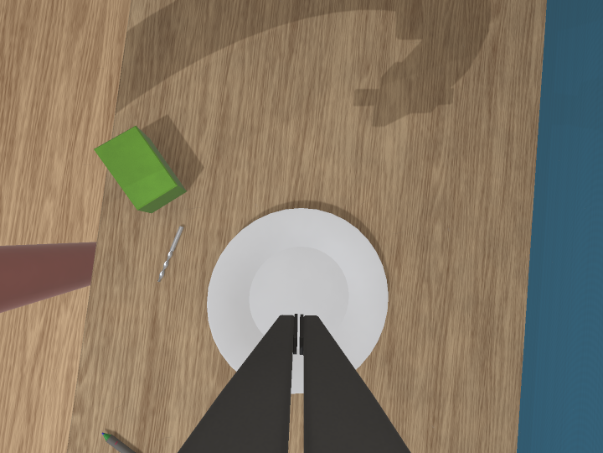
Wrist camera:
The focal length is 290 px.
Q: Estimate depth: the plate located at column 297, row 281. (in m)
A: approximately 0.37 m
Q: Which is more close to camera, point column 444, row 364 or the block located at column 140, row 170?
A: the block located at column 140, row 170
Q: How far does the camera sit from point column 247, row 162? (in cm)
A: approximately 37 cm
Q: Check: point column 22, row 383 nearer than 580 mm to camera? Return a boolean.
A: false
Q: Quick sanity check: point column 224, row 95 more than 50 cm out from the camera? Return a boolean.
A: false
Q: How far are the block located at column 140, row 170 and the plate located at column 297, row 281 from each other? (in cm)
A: approximately 22 cm
